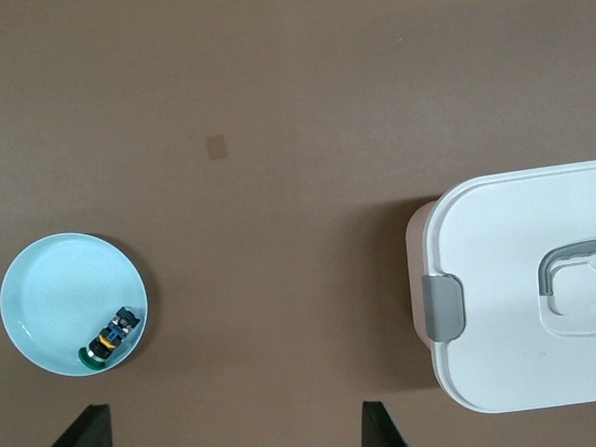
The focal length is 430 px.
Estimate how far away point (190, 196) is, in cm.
54.1
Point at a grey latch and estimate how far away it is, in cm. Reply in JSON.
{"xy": [444, 306], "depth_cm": 40.1}
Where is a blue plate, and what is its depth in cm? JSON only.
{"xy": [67, 284], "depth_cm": 54.9}
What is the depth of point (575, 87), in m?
0.535
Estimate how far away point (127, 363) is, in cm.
56.2
